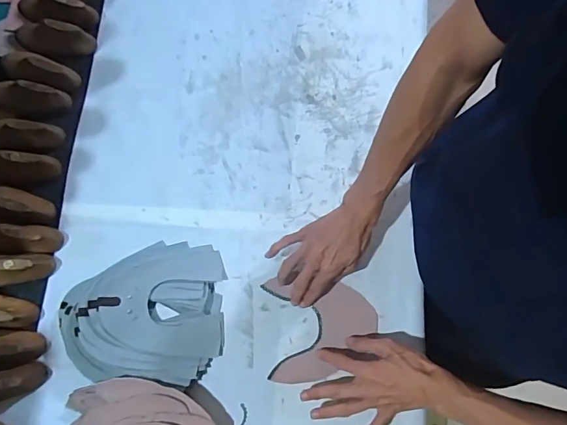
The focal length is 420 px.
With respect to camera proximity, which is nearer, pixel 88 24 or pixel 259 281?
pixel 259 281

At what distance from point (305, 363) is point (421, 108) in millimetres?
396

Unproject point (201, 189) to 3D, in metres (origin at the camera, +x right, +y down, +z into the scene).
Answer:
(-0.132, -0.038, 0.690)

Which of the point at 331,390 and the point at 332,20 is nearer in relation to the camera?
the point at 331,390

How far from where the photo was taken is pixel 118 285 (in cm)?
59.8

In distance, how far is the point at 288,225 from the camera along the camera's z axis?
663 millimetres

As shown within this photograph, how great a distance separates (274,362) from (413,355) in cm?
20.8

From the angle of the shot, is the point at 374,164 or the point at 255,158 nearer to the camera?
the point at 374,164

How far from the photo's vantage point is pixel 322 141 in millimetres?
689

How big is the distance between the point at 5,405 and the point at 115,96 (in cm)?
50.2

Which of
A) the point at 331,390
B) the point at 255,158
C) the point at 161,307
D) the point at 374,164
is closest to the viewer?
the point at 374,164

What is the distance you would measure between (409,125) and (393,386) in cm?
32.6

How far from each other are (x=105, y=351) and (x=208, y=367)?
0.141 meters

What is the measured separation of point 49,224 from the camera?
0.693 metres

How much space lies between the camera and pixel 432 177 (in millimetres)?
504

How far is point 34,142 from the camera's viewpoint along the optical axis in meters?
0.701

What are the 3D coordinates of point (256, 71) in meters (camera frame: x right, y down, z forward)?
(-0.046, -0.244, 0.728)

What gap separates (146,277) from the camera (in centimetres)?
61.4

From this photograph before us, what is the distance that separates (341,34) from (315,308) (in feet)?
1.558

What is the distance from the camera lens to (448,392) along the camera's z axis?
1.525ft

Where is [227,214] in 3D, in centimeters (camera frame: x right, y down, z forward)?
(-8.9, 0.4, 67.5)

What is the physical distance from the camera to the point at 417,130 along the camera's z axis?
44.6 cm

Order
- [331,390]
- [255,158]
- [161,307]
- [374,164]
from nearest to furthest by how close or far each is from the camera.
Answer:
[374,164]
[331,390]
[161,307]
[255,158]
